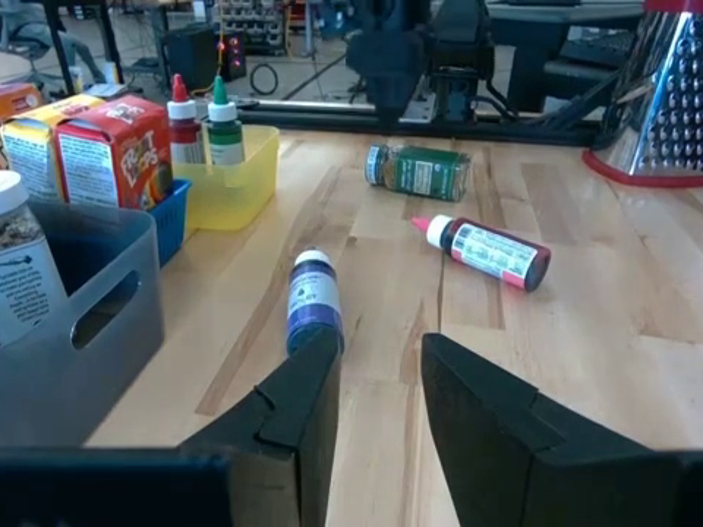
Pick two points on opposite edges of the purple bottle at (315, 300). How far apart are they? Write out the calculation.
Physical span ≈ 3.3 cm
Edges: (288, 303), (339, 298)
Span in the image = √((339 - 288)² + (303 - 298)²) = 51 px
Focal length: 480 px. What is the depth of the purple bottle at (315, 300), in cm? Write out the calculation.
Depth = focal length × physical span / span in the image = 480 × 3.3 / 51 = 31.1 cm
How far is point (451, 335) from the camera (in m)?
0.350
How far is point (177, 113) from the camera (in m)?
0.485
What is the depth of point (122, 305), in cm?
29.1
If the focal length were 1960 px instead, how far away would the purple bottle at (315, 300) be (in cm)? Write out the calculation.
Depth = focal length × physical span / span in the image = 1960 × 3.3 / 51 = 126.8 cm
